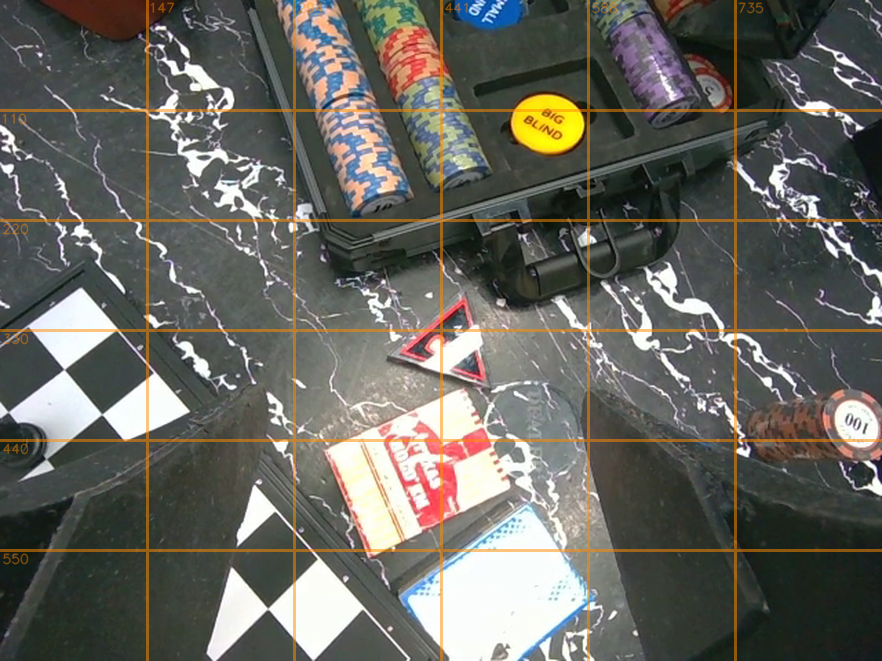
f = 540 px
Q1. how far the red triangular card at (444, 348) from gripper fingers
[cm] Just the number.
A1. 19.8

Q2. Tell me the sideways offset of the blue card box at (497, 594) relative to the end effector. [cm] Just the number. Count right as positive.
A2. 3.9

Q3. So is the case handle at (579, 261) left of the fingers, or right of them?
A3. right

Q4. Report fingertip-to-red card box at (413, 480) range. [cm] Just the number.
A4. 17.3

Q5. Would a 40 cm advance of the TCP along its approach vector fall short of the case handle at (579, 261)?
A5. No.

